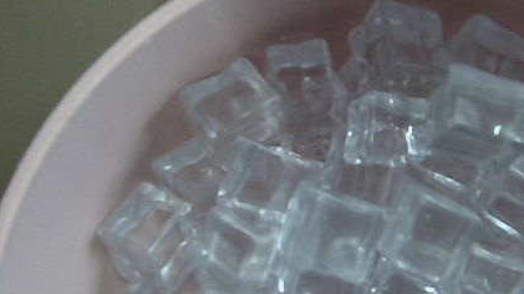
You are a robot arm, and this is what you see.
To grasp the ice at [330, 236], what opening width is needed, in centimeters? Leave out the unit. 2.7
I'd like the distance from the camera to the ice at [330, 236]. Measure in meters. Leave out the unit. 0.169
